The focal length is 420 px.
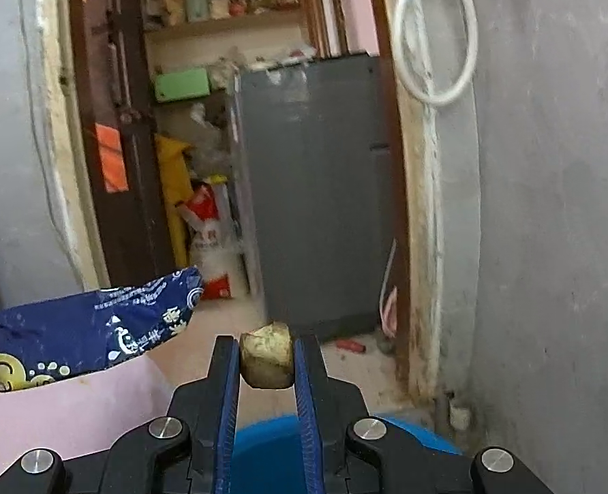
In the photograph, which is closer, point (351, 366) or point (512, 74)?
point (512, 74)

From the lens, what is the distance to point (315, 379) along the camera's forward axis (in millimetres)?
96

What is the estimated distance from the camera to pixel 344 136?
1.152 metres

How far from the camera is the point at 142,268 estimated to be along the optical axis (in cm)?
158.7

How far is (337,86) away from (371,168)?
10.01 inches

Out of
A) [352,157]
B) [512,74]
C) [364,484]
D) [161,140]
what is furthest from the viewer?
[161,140]

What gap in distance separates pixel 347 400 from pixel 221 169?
1.731 m

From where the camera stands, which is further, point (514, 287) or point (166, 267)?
point (166, 267)

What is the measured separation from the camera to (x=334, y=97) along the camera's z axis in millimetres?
1119

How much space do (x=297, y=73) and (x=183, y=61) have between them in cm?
105.6

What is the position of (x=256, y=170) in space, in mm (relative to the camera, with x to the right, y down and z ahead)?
(-128, -208, 1128)

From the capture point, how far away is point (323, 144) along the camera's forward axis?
1146 millimetres

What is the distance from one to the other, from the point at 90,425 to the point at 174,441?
269mm

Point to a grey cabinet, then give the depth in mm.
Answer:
(312, 187), 1171 mm

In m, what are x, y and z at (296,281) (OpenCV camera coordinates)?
(-0.021, 0.101, 1.240)

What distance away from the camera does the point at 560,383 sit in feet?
1.937

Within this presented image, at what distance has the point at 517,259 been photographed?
71.8cm

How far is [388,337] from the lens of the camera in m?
1.256
